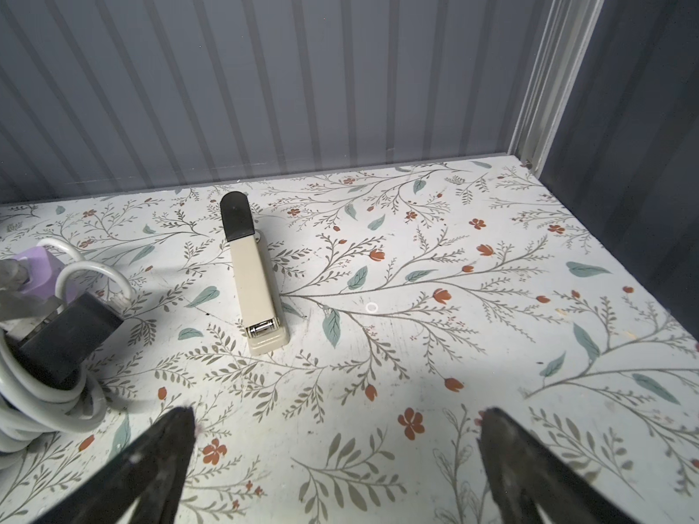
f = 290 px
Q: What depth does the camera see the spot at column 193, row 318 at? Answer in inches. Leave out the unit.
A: 10.2
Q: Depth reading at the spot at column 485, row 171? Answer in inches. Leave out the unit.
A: 15.6
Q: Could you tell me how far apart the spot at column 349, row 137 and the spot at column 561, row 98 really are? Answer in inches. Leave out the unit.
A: 10.8
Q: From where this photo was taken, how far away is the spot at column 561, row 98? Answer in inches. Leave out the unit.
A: 14.8
